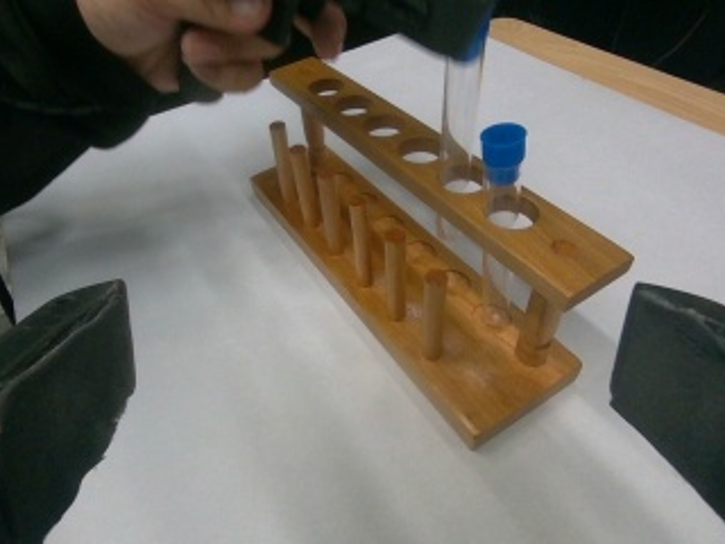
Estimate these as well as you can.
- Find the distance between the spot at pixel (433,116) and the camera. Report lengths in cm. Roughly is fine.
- roughly 43 centimetres
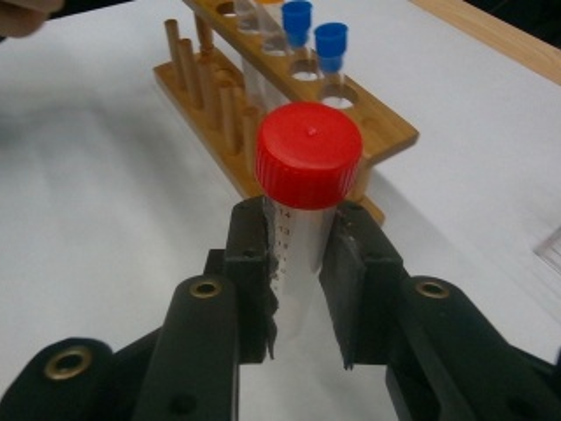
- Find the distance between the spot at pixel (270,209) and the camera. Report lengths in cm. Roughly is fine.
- roughly 7 centimetres
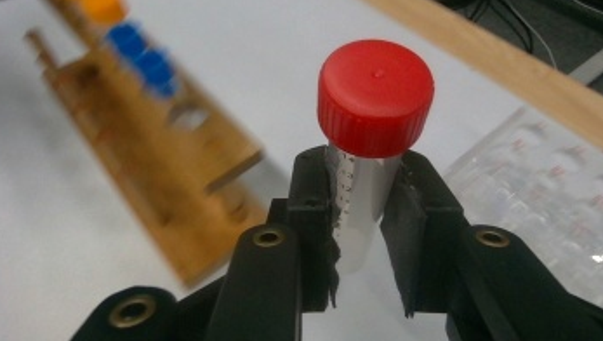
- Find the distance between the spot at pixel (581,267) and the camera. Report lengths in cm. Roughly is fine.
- roughly 17 centimetres
